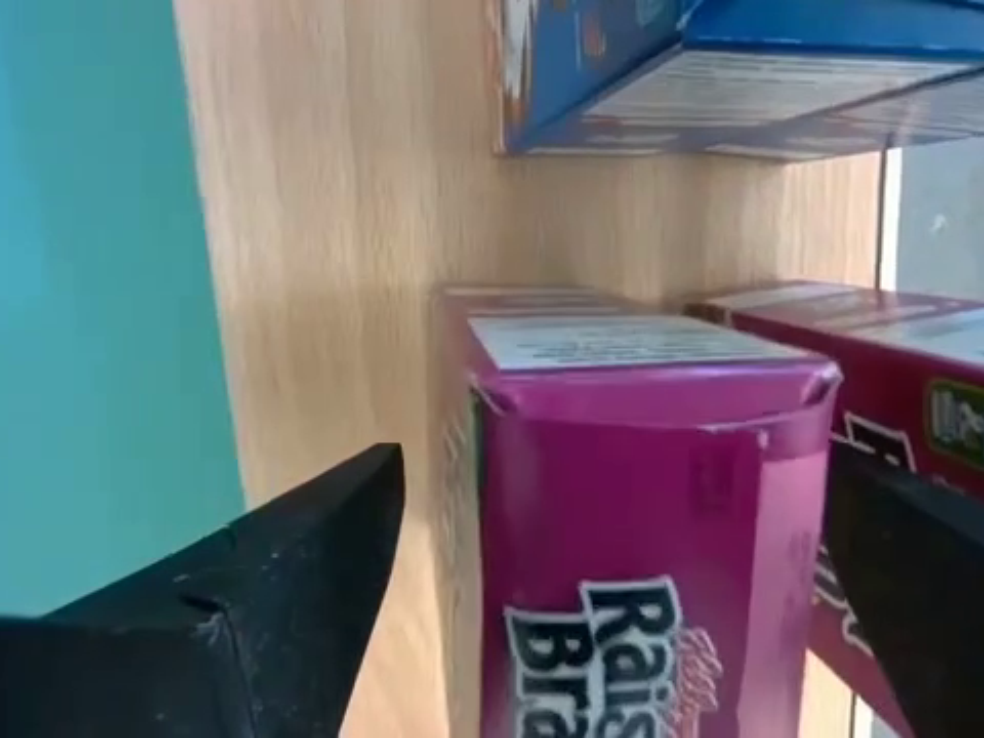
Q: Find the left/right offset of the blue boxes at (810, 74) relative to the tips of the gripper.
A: My estimate is 2.0 cm to the right.
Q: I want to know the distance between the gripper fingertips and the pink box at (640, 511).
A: I estimate 3.5 cm.
